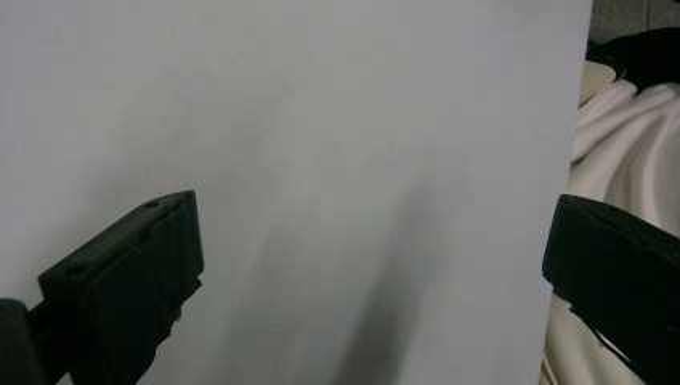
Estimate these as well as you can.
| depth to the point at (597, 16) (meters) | 1.125 |
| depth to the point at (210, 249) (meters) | 0.129 |
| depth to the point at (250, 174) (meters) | 0.141 |
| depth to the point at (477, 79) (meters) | 0.182 |
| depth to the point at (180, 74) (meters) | 0.149 |
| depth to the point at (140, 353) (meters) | 0.065 |
